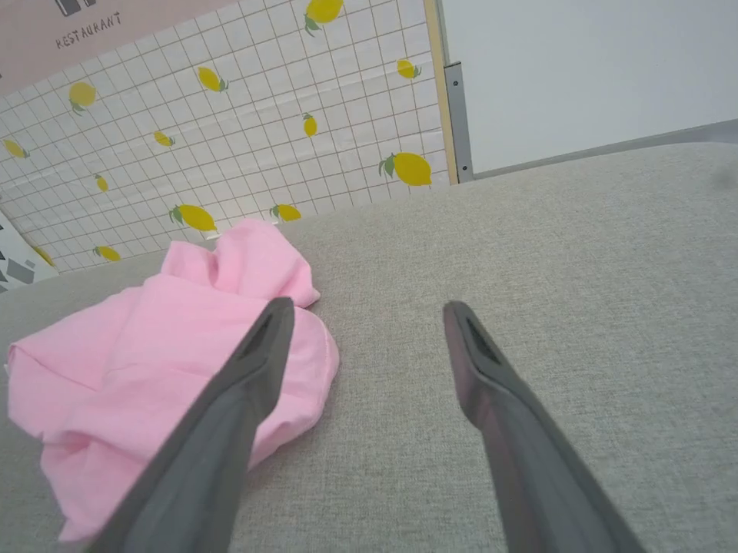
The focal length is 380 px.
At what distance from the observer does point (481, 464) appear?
6.80 inches

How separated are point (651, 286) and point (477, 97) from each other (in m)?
0.864

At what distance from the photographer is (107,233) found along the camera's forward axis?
1.061 m

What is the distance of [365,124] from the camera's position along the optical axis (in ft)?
2.747

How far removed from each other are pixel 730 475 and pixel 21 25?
4.053ft

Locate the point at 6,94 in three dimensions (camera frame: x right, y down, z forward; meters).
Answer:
(-0.858, -0.433, 0.838)

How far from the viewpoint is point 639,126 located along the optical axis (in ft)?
3.182

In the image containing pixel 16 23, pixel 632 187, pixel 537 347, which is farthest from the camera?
pixel 16 23

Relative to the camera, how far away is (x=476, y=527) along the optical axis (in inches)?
6.11

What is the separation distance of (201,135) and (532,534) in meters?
0.991

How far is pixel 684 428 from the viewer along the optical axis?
0.165 metres

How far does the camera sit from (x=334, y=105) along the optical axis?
0.821m

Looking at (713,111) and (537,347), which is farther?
(713,111)

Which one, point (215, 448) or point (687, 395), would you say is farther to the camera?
point (687, 395)

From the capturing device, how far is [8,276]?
1.189 m

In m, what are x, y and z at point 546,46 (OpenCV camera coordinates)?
(0.409, -0.531, 0.881)

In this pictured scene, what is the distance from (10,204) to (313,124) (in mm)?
923

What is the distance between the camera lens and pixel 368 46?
2.463 ft

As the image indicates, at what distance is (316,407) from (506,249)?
0.593 feet

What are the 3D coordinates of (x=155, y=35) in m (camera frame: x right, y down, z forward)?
(-0.440, -0.499, 0.758)

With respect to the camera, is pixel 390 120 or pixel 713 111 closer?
pixel 390 120

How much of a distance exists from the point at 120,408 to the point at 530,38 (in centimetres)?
105.0

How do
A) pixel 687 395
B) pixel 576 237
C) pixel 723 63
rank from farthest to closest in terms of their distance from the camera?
pixel 723 63 → pixel 576 237 → pixel 687 395
